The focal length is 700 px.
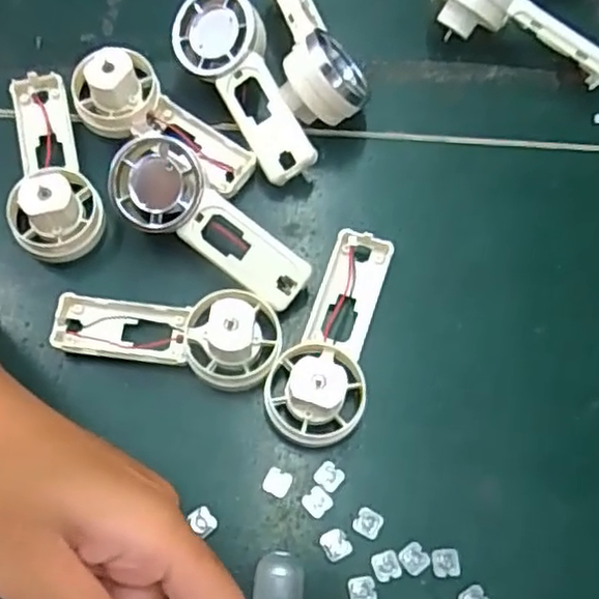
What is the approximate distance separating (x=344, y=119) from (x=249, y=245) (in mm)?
82

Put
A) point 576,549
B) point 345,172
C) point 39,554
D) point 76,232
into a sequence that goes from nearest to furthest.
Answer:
point 39,554, point 576,549, point 76,232, point 345,172

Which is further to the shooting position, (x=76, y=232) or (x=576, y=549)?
(x=76, y=232)

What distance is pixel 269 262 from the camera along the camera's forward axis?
11.49 inches

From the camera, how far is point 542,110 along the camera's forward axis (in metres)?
0.345

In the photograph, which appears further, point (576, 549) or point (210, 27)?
point (210, 27)

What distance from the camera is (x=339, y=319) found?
30.1 cm

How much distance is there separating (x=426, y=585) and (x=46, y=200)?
214mm

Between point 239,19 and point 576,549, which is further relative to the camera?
point 239,19

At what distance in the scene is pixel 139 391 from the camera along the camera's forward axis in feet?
0.945

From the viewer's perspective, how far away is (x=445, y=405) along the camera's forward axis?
28.7cm

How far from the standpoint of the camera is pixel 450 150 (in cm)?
33.8

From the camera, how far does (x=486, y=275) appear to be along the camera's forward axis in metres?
0.309

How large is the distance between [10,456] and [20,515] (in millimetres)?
18

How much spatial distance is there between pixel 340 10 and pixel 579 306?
192 millimetres

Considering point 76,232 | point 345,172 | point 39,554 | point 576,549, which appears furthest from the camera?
point 345,172

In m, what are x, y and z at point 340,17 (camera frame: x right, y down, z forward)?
(0.020, -0.145, 0.367)

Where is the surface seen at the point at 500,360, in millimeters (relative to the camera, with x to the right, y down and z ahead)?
(82, 25, 293)

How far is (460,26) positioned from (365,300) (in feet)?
0.476

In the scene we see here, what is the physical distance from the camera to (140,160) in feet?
0.955

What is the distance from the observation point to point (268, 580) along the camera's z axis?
262 mm

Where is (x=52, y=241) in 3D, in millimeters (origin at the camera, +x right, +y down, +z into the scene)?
(-106, -24, 293)

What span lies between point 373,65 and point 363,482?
205 millimetres
